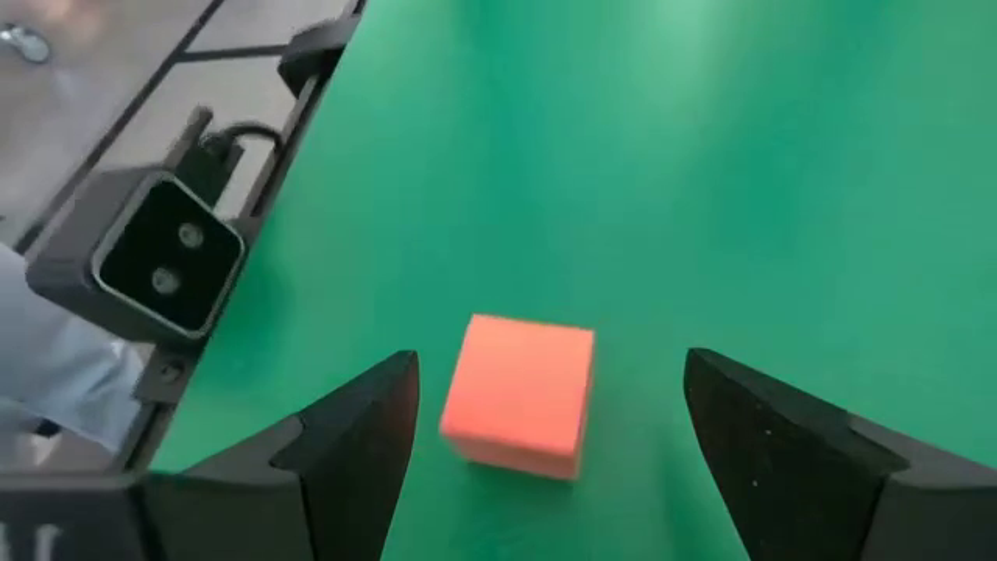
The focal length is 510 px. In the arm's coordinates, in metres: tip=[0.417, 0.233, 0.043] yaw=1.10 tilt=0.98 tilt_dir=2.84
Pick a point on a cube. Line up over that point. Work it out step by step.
Cube: at (517, 395)
Spot straight below the gripper: (562, 399)
Offset right in the image ≈ -0.011 m
Offset up in the image ≈ 0.002 m
Image right, in the arm's axes = (cos(yaw), sin(yaw)) = (cos(1.10), sin(1.10)) = (0.454, 0.891)
Image up, in the arm's axes = (-sin(yaw), cos(yaw)) = (-0.891, 0.454)
Move = offset right × image right + offset up × image up = -0.011 × (0.454, 0.891) + 0.002 × (-0.891, 0.454) = (-0.007, -0.009) m
Target = tip + move = (0.417, 0.233) + (-0.007, -0.009) = (0.410, 0.224) m
Distance to move = √((-0.007)² + (-0.009)²) = 0.011 m
Already lined up (within 0.02 m)? 0.011 < 0.02, so yes
